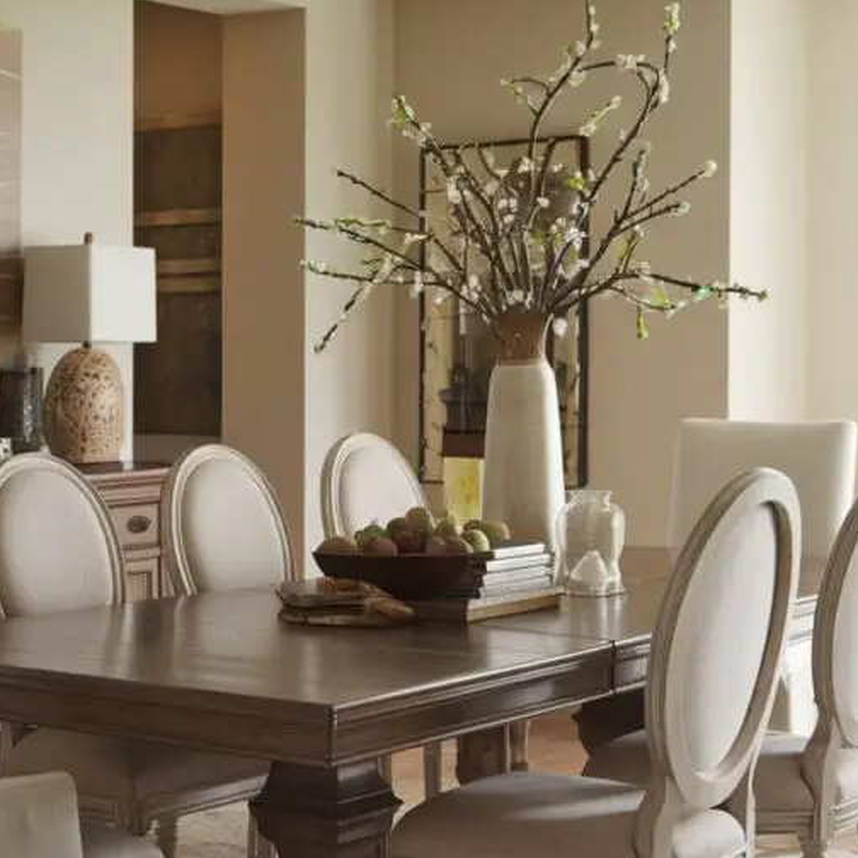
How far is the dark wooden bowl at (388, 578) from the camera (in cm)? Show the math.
Edges: (318, 568), (483, 578)
Real span ≈ 30.6 cm
Apparent span = √((483 - 318)² + (578 - 568)²) = 165 px
Focal length ≈ 2080 px
Distance = focal length × real span / apparent span = 2080 × 30.6 / 165 = 385.7 cm
